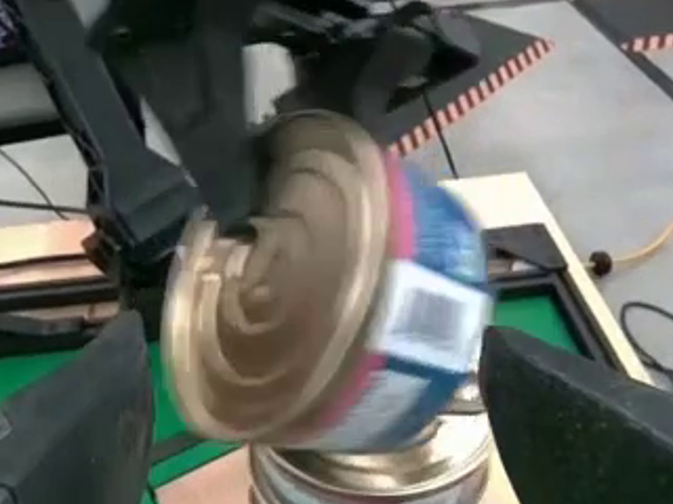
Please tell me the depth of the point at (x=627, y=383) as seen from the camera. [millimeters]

Looks like 85 millimeters.

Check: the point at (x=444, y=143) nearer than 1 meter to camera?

No.

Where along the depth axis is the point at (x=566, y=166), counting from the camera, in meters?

It's roughly 2.070 meters from the lens.

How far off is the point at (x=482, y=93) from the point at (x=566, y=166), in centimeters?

Looks like 42.0 centimeters.

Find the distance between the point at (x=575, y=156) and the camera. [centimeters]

About 210.2 centimeters from the camera.

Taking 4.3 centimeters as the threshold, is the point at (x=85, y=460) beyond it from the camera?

Yes.

